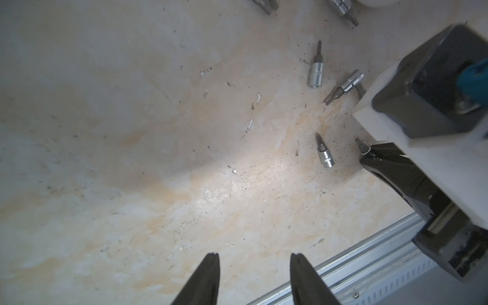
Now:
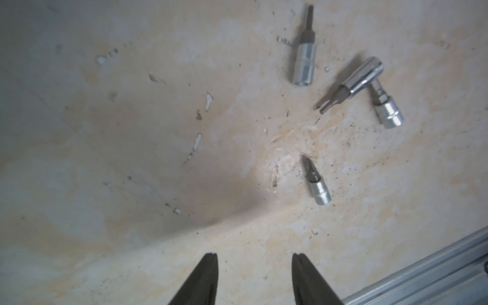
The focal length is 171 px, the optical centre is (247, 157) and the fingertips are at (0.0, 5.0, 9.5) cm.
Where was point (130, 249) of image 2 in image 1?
[202, 198]
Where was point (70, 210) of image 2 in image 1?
[170, 168]
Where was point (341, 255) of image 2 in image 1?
[342, 211]
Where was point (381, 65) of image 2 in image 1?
[362, 74]
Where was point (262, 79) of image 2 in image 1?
[290, 84]
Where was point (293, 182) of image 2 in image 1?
[308, 153]
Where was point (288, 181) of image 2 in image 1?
[305, 152]
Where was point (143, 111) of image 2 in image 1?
[221, 104]
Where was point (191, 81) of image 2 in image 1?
[250, 86]
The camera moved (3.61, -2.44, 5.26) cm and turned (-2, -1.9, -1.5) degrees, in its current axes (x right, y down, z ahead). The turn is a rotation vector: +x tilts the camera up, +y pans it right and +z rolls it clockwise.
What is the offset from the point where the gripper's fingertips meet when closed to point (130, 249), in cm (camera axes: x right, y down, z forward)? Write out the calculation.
Same point in image 1: (202, 198)
Lens distortion: small
Corrected for the turn = (202, 198) rotated by (2, 1.9, 1.5) degrees = (207, 190)
Parallax in x = 207 - 130 = 77 px
Pixels from centre = 207 - 247 = -40 px
Depth = (focal length * move right - pixels from centre * move ahead) / parallax = (171 * 3.61 - (-40) * 5.26) / 77 = (617.31 - (-210.4)) / 77 = 827.71 / 77 = 10.7 cm
Right of the camera ≈ -7.4 cm
Down from the camera ≈ 5.4 cm
Offset = (right, down, depth) - fingertips = (-7.4, 5.4, 10.7) - (0.0, 5.0, 9.5) = (-7.4, 0.4, 1.2) cm
Would the fingertips close on that exact spot? no
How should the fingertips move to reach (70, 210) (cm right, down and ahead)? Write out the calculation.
Same point in image 1: (170, 168)
Lens distortion: small
Corrected for the turn = (170, 168) rotated by (2, 1.9, 1.5) degrees = (177, 160)
Parallax in x = 177 - 70 = 107 px
Pixels from centre = 177 - 247 = -70 px
Depth = (focal length * move right - pixels from centre * move ahead) / parallax = (171 * 3.61 - (-70) * 5.26) / 107 = (617.31 - (-368.2)) / 107 = 985.51 / 107 = 9.2 cm
Right of the camera ≈ -9.6 cm
Down from the camera ≈ 2.6 cm
Offset = (right, down, depth) - fingertips = (-9.6, 2.6, 9.2) - (0.0, 5.0, 9.5) = (-9.6, -2.4, -0.3) cm
Would the fingertips close on that exact spot? no
